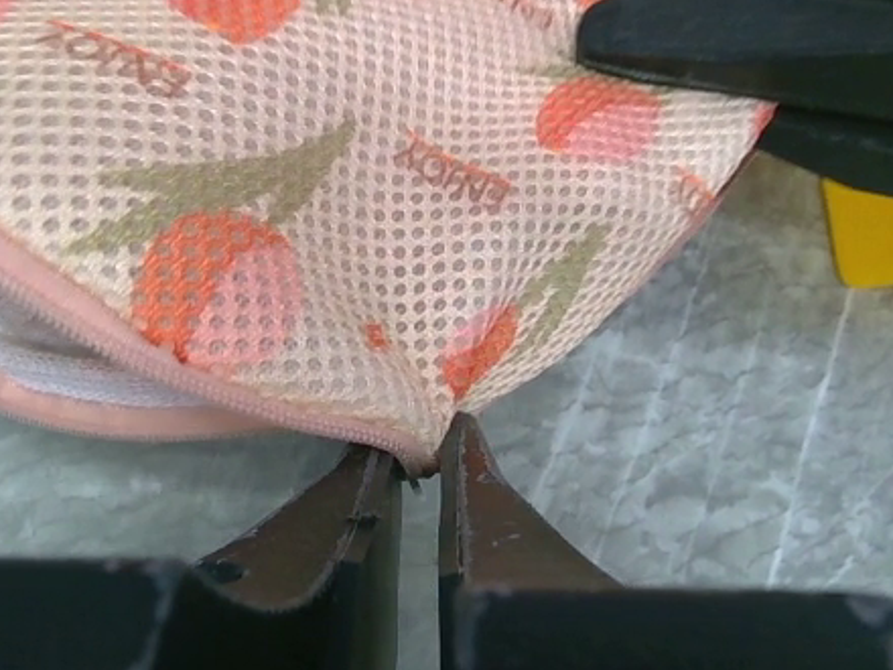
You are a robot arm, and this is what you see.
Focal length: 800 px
### What lateral correction lines the TCP up with the bag seen at (222, 137) (cm)?
Left 3 cm

